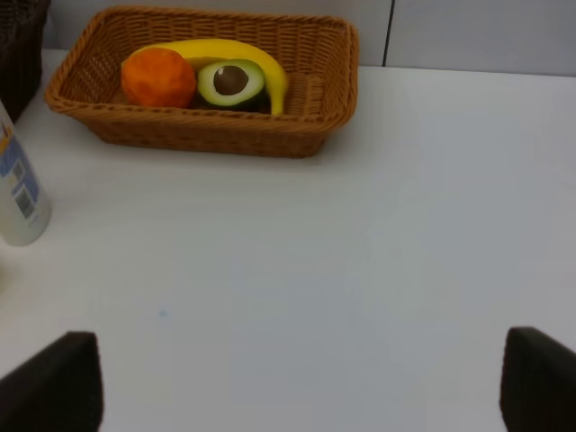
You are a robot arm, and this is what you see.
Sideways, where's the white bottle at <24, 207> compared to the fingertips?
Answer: 22.4 centimetres to the left.
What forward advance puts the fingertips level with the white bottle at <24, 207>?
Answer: 33.3 centimetres.
